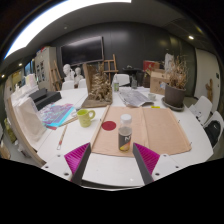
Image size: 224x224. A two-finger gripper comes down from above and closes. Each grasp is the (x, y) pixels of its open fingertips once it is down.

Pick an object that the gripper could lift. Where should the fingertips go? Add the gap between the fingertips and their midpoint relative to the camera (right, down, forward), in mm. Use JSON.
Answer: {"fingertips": [[117, 124], [134, 125]], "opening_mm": 59, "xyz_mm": [47, 47, 303]}

